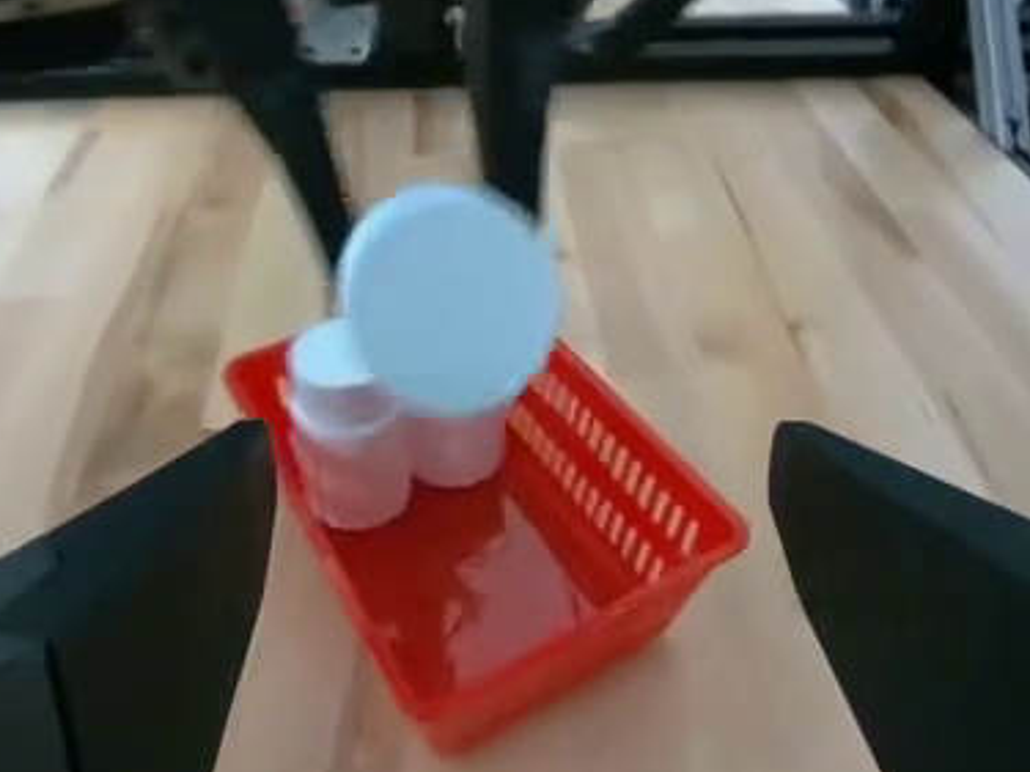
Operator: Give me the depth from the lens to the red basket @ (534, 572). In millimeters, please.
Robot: 320 mm
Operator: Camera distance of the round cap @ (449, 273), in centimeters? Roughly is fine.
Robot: 14 cm
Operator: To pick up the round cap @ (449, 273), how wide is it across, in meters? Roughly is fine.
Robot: 0.03 m
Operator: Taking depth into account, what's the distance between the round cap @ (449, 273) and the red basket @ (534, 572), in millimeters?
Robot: 205 mm
